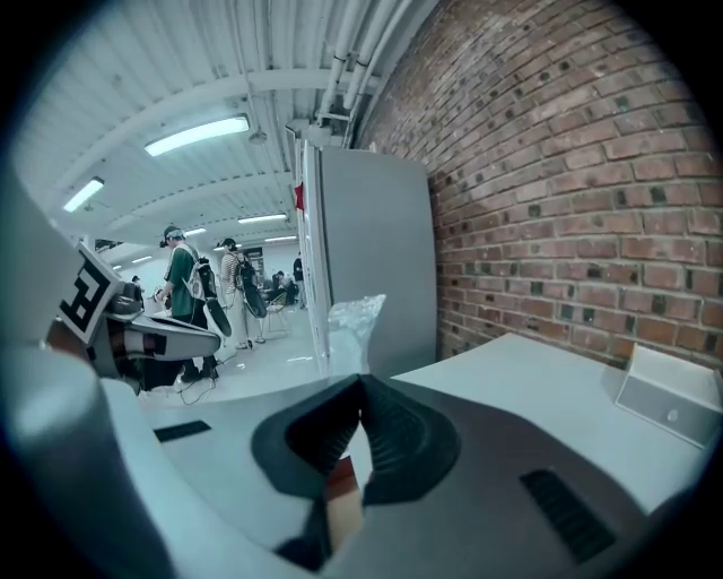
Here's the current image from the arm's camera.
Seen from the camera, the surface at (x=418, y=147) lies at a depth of 0.788m.
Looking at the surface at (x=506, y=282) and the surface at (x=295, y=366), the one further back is the surface at (x=295, y=366).
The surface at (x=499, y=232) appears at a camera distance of 0.487m.
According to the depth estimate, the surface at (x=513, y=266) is 0.459m from the camera.
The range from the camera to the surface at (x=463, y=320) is 0.707m.
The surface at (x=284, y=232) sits 4.021m from the camera.
